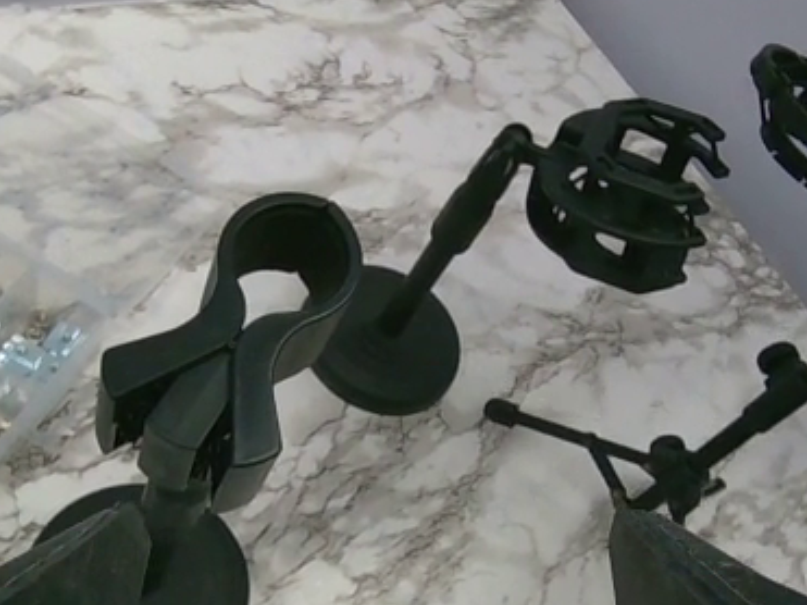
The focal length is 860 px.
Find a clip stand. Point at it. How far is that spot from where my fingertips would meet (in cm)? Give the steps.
Where the fingertips would meet: at (382, 536), depth ≈ 14.9 cm
Clip stand: at (188, 390), depth ≈ 23.1 cm
Ahead = object depth - fingertip depth = 23.1 - 14.9 = 8.2 cm
Right of the fingertips ≈ -5.6 cm
Down from the fingertips ≈ -2.9 cm
Distance = √(ahead² + right² + down²) = √(8.2² + (-5.6)² + (-2.9)²) = 10.3 cm
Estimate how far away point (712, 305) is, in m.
0.732
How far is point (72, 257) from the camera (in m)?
0.504
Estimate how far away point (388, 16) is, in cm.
74.3
